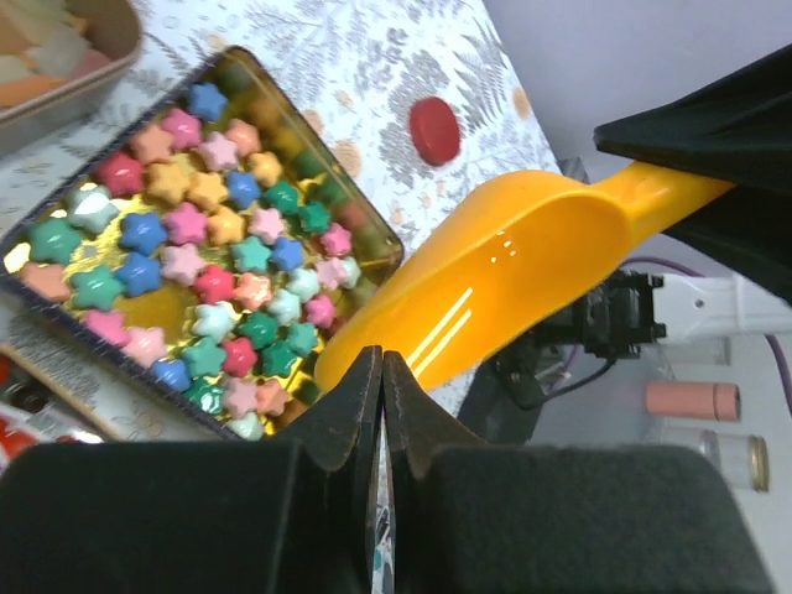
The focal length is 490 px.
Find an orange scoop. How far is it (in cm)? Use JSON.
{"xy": [535, 238], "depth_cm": 17.7}
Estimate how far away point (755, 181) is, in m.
0.153
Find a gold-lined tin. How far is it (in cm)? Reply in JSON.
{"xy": [256, 102], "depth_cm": 29.4}
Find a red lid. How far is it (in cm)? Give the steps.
Location: (433, 120)
Opposite edges: (424, 99), (445, 162)
Apparent size = √((445 − 424)² + (162 − 99)²) = 66 px
Physical size ≈ 6.0 cm
Depth = focal length × physical size ÷ apparent size = 490 × 6.0 ÷ 66 = 44.5 cm
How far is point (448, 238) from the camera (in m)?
0.159
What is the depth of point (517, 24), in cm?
60.7
